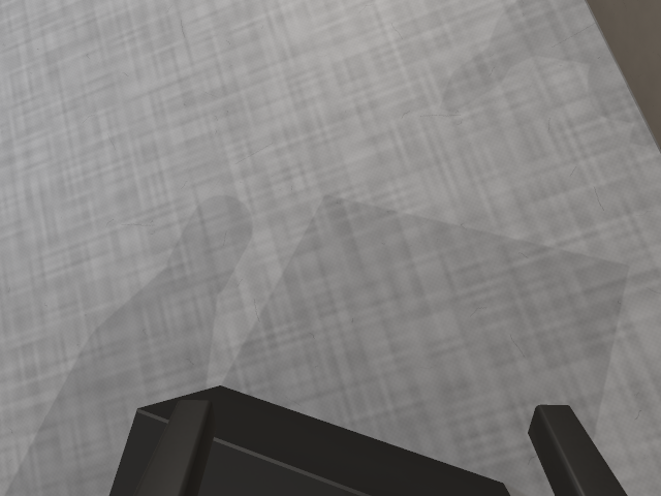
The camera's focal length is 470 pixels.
1. Depth check: which is nearer the camera, the spot at 575,210 or the spot at 339,23? Tell me briefly.
It looks like the spot at 575,210 is nearer.
2. Pick the nearer of the spot at 292,314 and the spot at 37,127. Tell me briefly.
The spot at 292,314, I think.
3. distance the spot at 178,18 and the spot at 292,314
In mm, please. Tell me briefly.
175 millimeters
